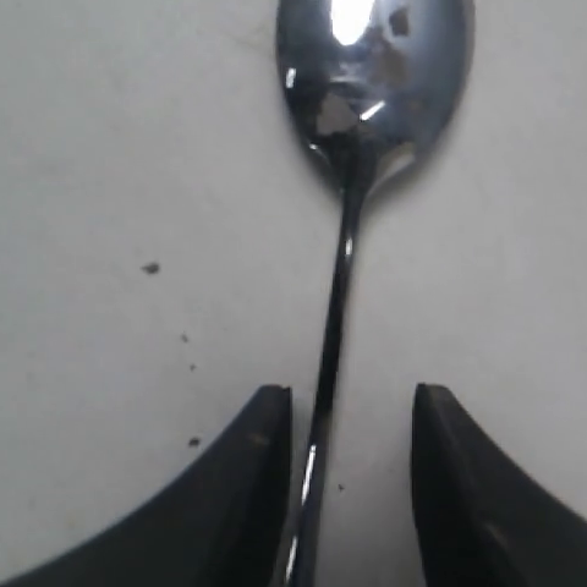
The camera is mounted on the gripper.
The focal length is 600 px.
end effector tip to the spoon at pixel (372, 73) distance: 0.069 m
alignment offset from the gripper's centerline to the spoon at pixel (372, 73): right by 0.003 m and up by 0.066 m
